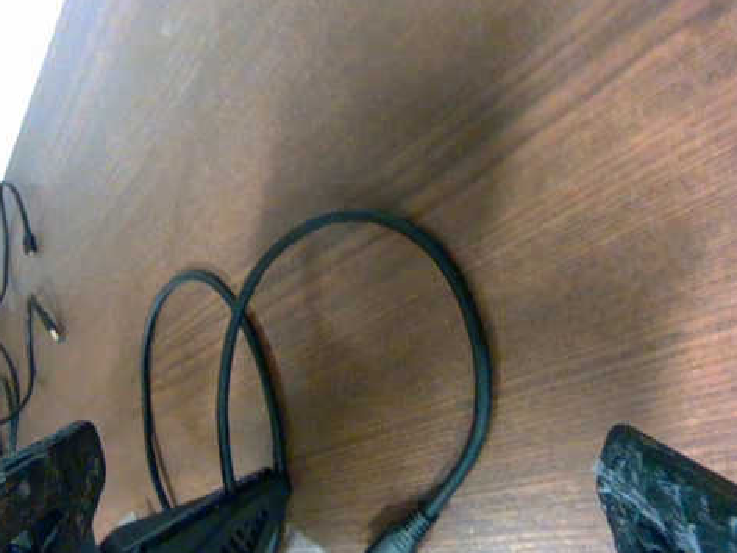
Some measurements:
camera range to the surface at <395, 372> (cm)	20.9
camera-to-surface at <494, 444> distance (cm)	18.0
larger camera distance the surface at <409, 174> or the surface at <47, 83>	surface at <47, 83>
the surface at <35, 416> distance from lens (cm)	60.6
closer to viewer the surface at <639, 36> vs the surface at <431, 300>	surface at <639, 36>
